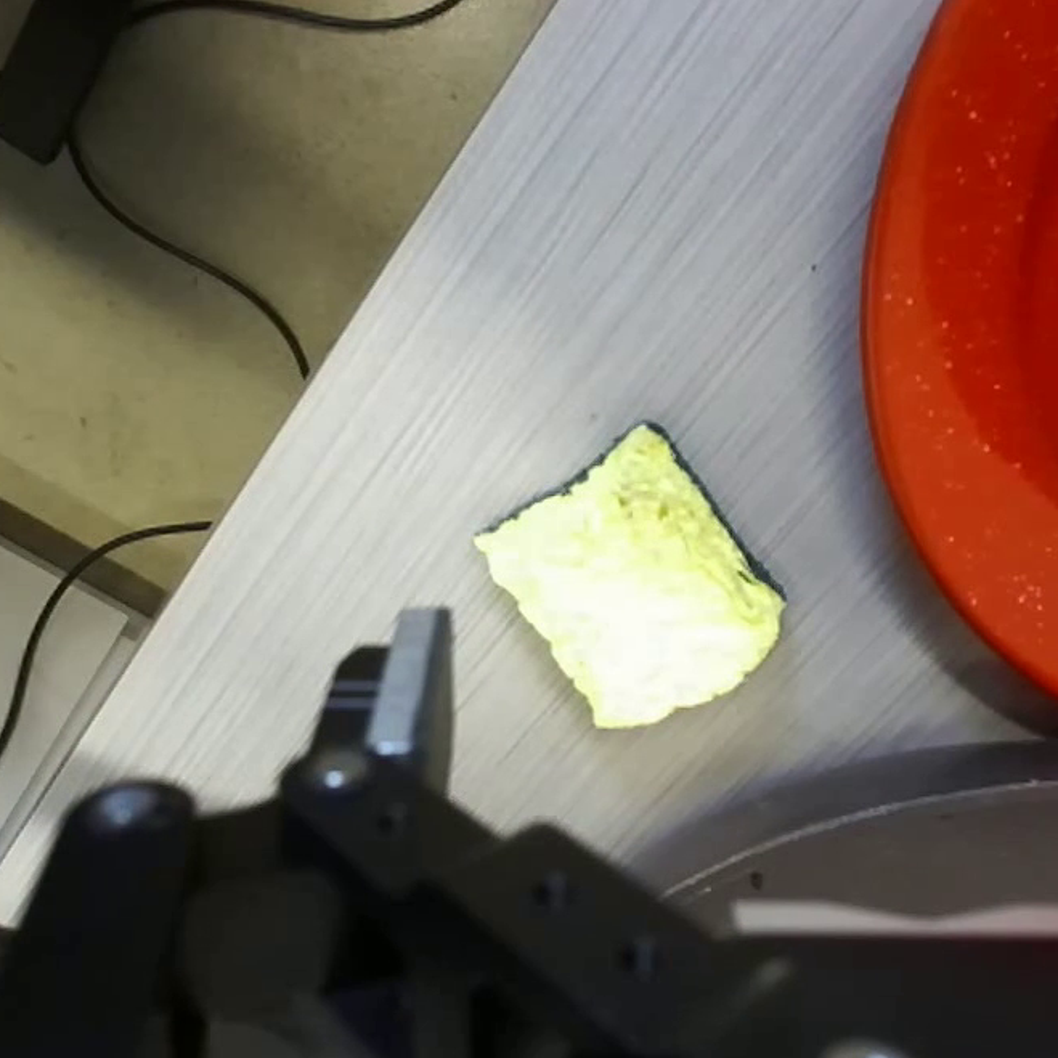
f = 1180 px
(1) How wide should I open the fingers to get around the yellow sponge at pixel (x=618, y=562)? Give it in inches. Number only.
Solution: 2.0
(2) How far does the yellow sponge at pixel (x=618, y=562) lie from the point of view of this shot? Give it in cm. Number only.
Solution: 27.6
